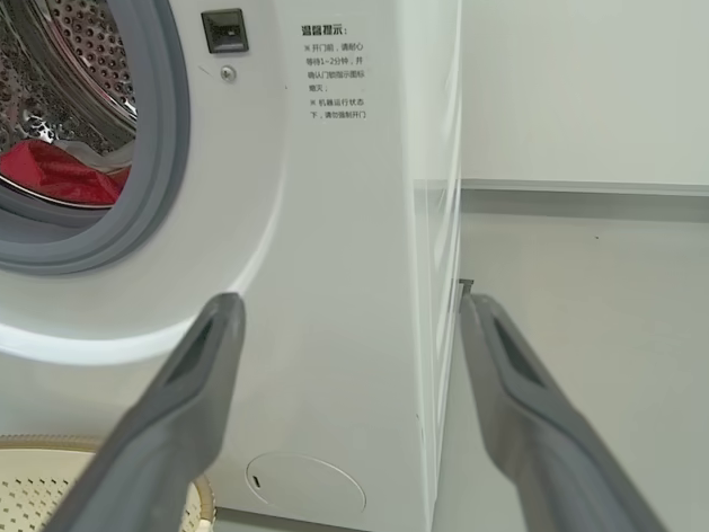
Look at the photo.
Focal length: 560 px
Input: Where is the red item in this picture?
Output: The red item is inside the drum of the washing machine.
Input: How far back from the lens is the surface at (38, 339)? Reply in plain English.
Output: Somewhere near 17.8 inches.
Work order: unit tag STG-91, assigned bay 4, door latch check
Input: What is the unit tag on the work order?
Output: STG-91
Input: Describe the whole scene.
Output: A white front-loading washing machine stands with its round opening showing a metal drum and something red inside. Part of a cream-coloured basket with holes is at the lower left, and a pale wall and floor are on the right. Two grey gripper fingers reach in from the bottom of the view.
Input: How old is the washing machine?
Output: The photo can't tell us how old the washing machine is.
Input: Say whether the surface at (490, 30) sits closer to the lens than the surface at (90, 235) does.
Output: No.
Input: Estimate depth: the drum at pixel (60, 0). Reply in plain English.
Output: It's about 26.6 inches away.
